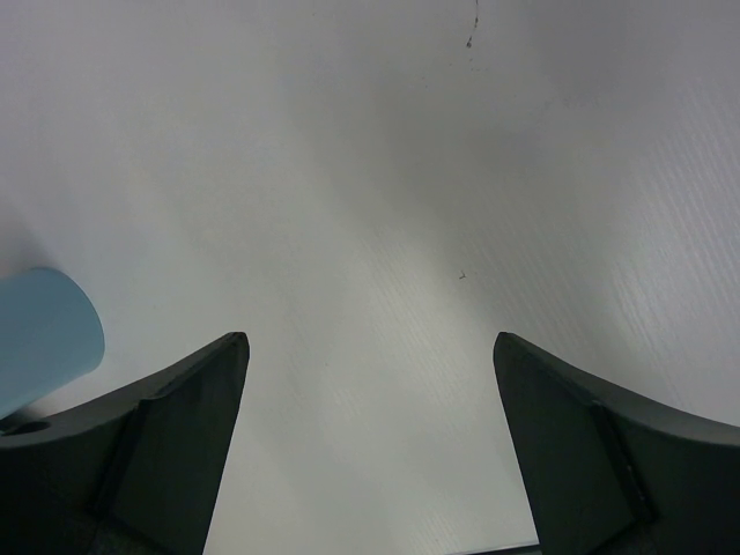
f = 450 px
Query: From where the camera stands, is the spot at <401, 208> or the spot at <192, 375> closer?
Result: spot at <192, 375>
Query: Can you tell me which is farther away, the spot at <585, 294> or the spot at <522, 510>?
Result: spot at <522, 510>
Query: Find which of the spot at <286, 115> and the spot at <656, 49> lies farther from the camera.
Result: spot at <286, 115>
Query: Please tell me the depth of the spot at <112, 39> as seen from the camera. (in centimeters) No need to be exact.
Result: 29
